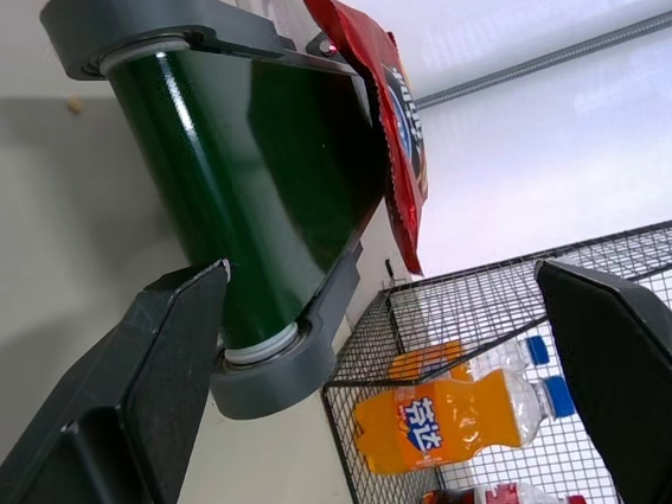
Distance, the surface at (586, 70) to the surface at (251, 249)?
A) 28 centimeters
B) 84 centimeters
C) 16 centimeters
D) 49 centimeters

B

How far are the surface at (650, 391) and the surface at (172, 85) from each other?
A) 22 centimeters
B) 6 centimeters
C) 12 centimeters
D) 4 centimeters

C

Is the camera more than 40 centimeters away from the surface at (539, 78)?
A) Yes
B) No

A

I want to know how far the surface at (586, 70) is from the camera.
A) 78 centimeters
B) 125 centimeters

A

